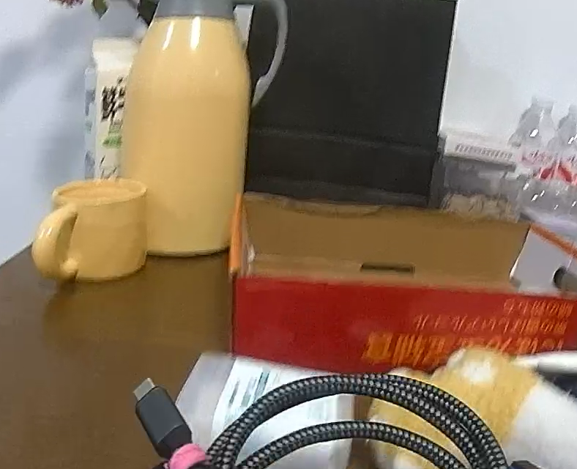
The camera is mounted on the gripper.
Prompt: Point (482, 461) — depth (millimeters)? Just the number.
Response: 132

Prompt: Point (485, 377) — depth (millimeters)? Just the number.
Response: 255

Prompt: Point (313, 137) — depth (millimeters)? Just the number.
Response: 675

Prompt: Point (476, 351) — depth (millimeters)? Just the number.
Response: 278

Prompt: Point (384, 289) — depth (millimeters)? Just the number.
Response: 332

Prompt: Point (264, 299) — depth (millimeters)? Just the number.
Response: 329

